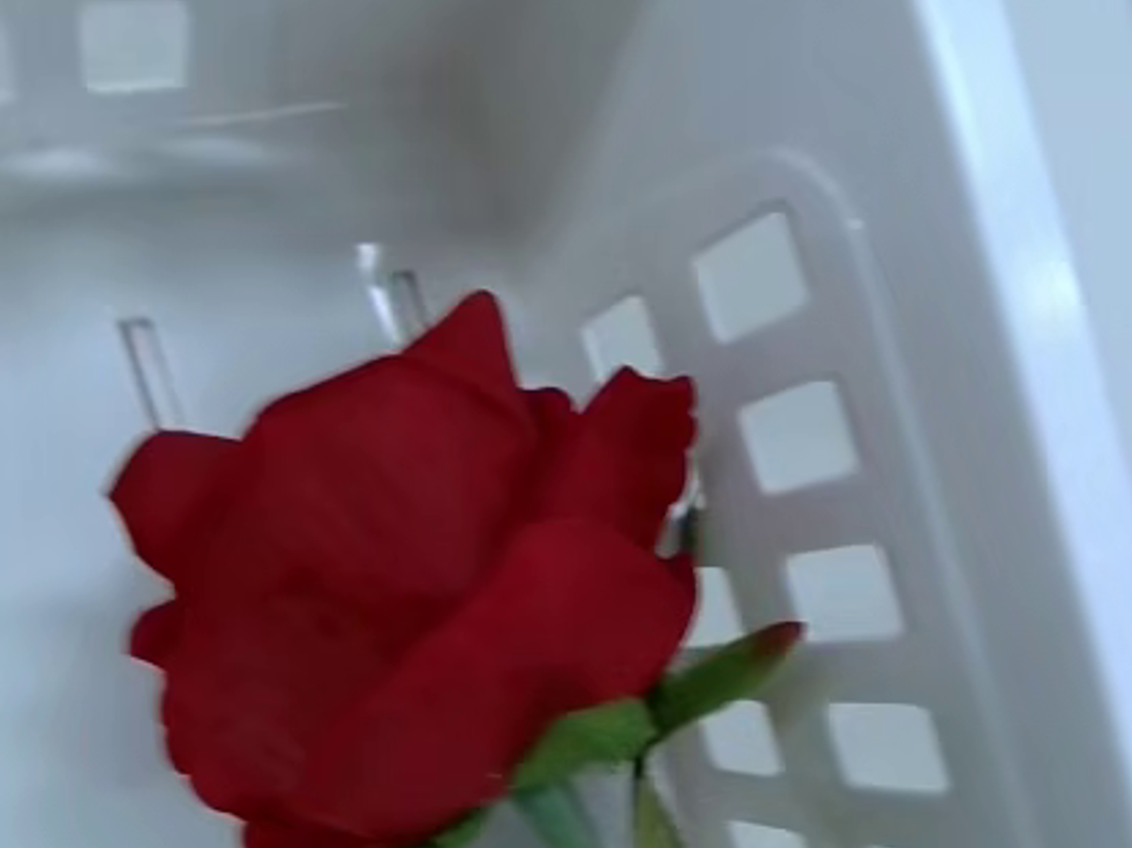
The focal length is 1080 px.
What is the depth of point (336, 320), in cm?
19.0
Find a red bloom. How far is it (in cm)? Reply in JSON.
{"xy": [380, 606], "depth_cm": 13.0}
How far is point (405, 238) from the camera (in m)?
0.193
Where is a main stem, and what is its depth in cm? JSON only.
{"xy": [560, 819], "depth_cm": 15.0}
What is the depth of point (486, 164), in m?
0.195
